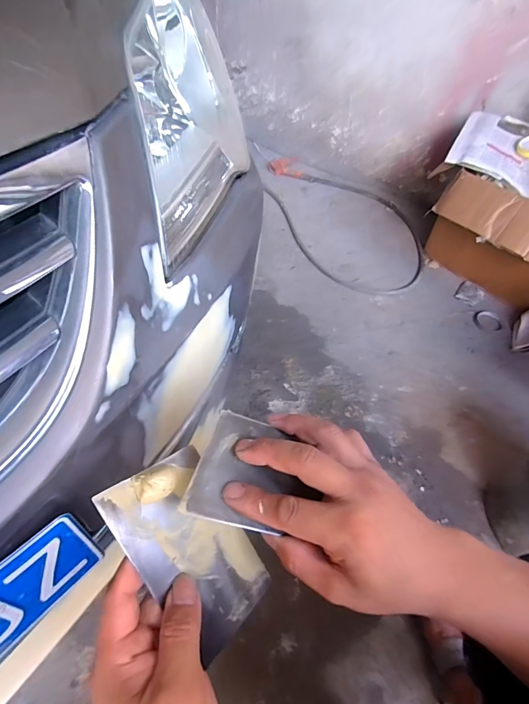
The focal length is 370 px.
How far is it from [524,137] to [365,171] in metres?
0.615

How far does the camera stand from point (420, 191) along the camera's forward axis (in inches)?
57.45

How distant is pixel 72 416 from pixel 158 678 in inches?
7.33

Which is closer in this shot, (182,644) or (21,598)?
(182,644)

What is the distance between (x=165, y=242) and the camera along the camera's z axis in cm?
37.2

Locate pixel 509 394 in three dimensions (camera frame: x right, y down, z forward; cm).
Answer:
(64.8, 11.4, 98.0)

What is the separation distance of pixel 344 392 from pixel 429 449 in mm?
240

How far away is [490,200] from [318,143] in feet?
3.074

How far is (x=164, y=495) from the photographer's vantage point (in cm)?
23.9

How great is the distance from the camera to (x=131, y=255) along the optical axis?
1.057 feet

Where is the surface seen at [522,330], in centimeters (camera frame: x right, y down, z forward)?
(79.0, -6.5, 113.7)

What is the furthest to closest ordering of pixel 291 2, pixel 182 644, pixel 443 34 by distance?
1. pixel 291 2
2. pixel 443 34
3. pixel 182 644

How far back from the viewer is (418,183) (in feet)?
4.768

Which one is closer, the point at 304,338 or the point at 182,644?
the point at 182,644

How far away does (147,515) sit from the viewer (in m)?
0.240

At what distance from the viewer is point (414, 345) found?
1074mm

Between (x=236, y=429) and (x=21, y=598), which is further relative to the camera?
(x=21, y=598)

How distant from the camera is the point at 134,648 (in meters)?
0.207

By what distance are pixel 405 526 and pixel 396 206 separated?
1.530 metres

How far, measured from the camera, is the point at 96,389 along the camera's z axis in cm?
30.3

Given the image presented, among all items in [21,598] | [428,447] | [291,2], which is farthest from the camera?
[291,2]

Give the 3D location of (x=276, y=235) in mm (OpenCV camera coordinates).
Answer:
(44, -426, 1351)

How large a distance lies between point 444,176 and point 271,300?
33.28 inches
